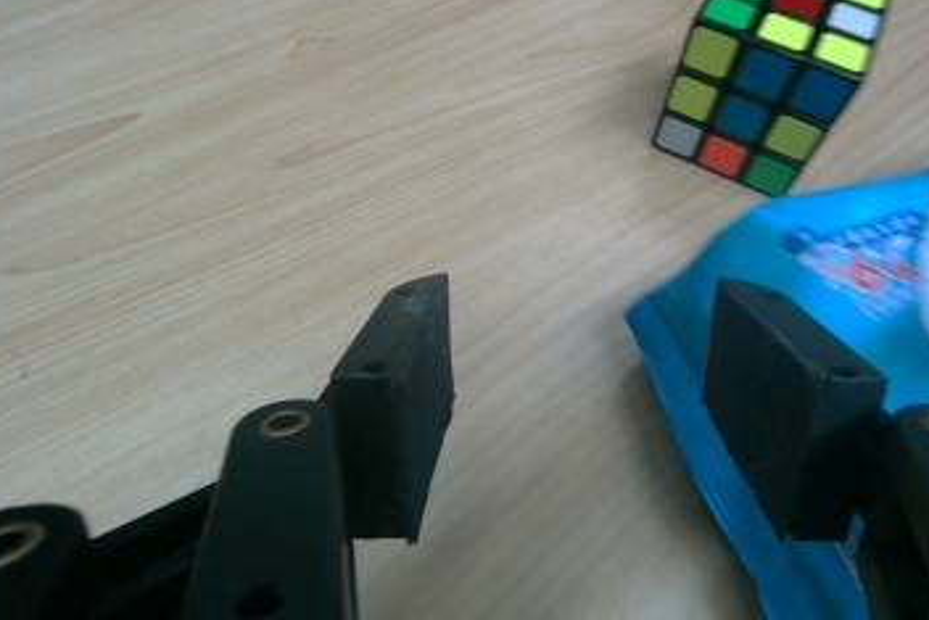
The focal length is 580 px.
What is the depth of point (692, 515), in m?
0.16
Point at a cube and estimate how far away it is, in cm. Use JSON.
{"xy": [771, 88], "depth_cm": 18.6}
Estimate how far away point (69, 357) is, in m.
0.17
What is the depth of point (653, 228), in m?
0.21
